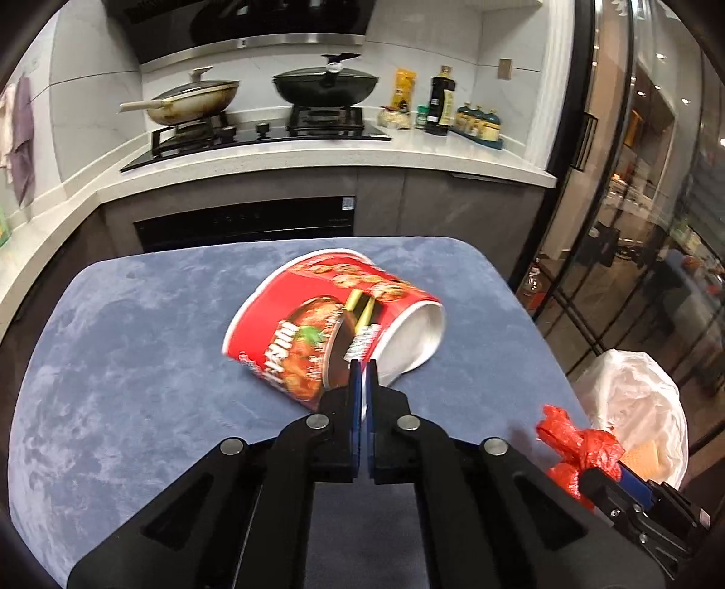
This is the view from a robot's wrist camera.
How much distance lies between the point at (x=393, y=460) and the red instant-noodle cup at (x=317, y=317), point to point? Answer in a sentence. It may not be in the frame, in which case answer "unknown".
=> A straight line from the point at (x=393, y=460) to the red instant-noodle cup at (x=317, y=317) would be 0.113 metres long.
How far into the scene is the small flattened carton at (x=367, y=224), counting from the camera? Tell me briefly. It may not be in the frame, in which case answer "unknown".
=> unknown
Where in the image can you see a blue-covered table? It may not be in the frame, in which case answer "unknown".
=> (x=136, y=340)
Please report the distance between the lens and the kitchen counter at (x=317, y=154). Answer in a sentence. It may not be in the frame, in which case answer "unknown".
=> The kitchen counter at (x=317, y=154) is at a depth of 0.534 metres.
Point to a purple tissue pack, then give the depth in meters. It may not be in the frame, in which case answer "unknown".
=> unknown
